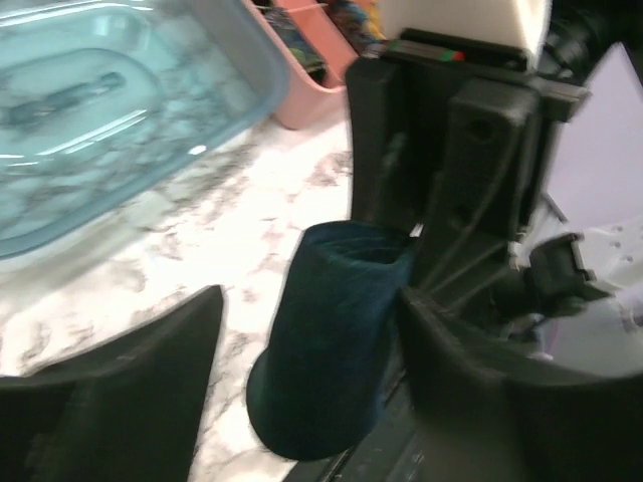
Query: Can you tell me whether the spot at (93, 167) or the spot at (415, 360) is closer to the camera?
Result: The spot at (415, 360)
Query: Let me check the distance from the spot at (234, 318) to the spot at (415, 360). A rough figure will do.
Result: Approx. 272 mm
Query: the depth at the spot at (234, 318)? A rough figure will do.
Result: Approx. 360 mm
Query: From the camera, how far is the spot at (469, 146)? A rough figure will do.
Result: Approx. 129 mm
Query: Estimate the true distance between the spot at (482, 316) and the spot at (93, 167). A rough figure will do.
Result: Approx. 481 mm
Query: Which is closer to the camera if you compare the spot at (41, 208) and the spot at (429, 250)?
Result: The spot at (429, 250)
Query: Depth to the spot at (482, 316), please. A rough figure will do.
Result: Approx. 525 mm
